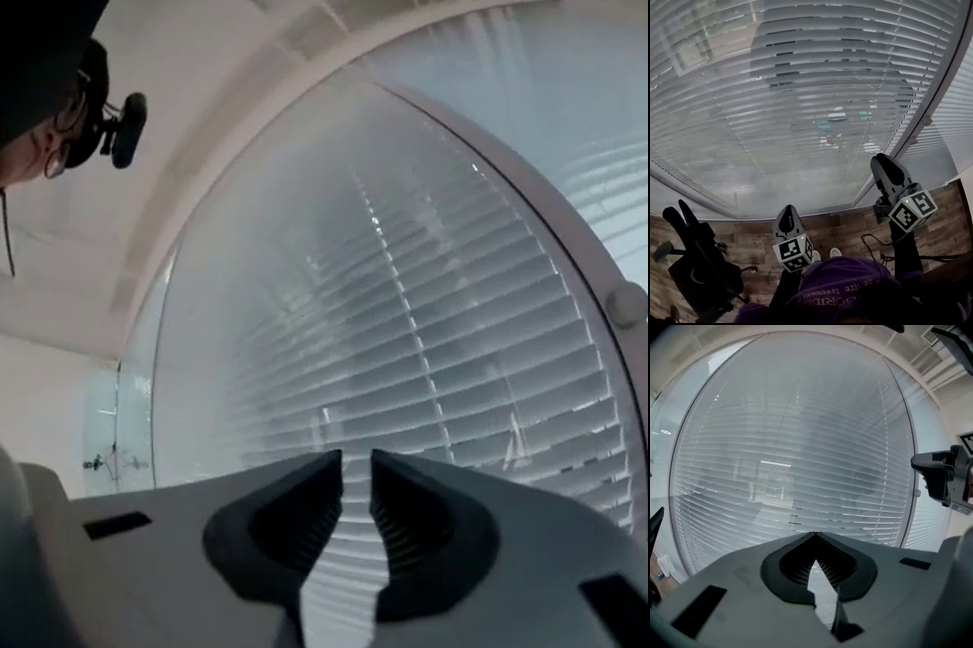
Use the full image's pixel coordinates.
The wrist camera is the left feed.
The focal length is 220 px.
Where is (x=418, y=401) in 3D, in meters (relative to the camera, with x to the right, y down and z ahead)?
(0.087, 0.072, 0.186)

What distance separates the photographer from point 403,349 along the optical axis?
0.212 metres

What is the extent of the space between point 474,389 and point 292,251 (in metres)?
0.337

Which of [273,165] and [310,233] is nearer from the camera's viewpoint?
[310,233]

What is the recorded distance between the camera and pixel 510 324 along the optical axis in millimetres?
154

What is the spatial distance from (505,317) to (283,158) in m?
0.652

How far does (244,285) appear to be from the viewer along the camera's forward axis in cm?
43.8

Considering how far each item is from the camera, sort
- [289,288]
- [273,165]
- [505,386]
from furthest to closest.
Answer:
1. [273,165]
2. [289,288]
3. [505,386]

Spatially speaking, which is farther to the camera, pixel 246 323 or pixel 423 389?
pixel 246 323

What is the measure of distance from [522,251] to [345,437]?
0.880ft

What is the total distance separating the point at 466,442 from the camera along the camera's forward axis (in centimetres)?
14.8

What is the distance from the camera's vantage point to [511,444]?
0.125 meters

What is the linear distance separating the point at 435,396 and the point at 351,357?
0.339 feet

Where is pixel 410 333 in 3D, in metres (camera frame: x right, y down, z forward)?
(0.087, 0.009, 0.212)

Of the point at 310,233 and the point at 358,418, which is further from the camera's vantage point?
the point at 310,233

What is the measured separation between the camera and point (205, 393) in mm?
435

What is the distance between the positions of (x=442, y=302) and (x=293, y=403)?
220 millimetres

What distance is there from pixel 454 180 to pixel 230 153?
3.950ft

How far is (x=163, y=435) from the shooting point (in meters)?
0.593

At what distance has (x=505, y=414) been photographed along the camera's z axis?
135 mm

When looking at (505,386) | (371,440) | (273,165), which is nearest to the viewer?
(505,386)

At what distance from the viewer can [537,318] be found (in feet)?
0.458

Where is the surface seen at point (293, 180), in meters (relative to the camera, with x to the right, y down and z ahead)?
(-0.074, -0.318, 0.456)
